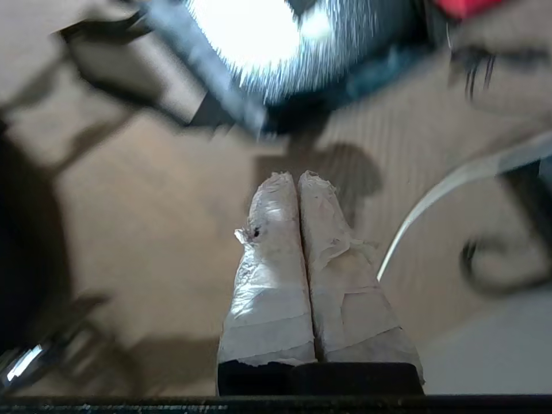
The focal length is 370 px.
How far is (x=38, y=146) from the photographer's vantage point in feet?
1.677

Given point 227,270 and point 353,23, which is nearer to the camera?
point 353,23

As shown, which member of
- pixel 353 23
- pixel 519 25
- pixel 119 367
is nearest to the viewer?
pixel 353 23

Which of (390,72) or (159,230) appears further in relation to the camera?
(159,230)

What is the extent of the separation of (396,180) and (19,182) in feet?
1.813

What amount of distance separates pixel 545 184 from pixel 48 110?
2.195ft

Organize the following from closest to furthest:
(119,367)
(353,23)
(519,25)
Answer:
(353,23) < (519,25) < (119,367)

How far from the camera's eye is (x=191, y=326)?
62.1cm

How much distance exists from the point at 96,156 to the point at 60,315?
296 mm

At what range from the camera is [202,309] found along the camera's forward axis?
0.607 m

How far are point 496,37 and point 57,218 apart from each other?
0.660 meters

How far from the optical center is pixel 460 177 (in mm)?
538

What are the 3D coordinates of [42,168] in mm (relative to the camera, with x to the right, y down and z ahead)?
(-340, -56, 523)

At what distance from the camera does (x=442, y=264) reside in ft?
1.915

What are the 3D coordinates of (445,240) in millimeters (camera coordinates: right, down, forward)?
(259, 50, 570)

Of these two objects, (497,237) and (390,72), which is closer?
(390,72)

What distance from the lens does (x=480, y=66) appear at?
1.594ft

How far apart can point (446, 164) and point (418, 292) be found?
0.688 feet

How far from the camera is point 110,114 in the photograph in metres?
0.495

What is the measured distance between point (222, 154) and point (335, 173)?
0.163 m

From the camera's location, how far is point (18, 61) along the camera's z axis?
470mm

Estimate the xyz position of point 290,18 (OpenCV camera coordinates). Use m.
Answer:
(0.012, -0.165, 0.323)

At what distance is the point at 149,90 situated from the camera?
0.484m
